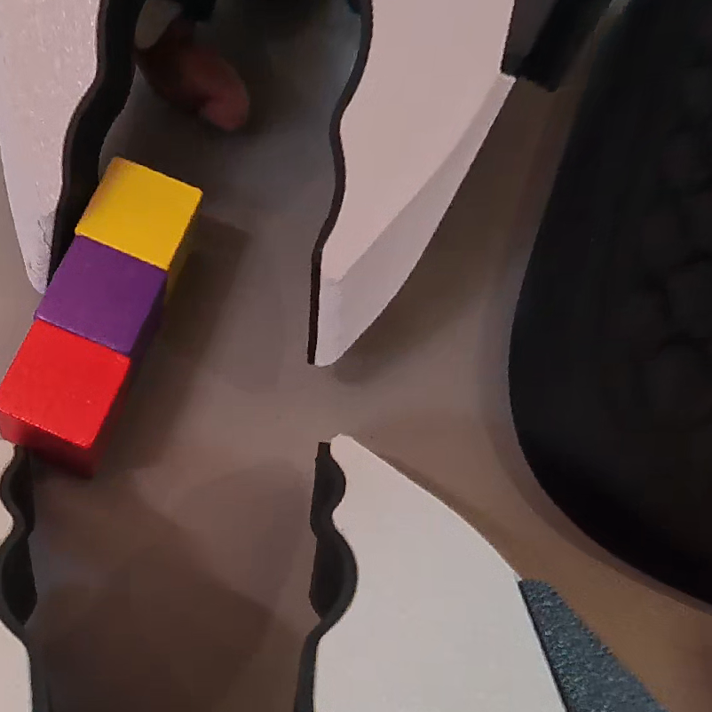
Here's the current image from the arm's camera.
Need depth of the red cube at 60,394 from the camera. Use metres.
0.124 metres.
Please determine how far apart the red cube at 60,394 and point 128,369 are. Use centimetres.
1.4 centimetres.
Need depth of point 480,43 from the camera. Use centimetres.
13.0 centimetres.
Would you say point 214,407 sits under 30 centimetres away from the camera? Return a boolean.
True
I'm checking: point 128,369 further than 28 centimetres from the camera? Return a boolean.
False
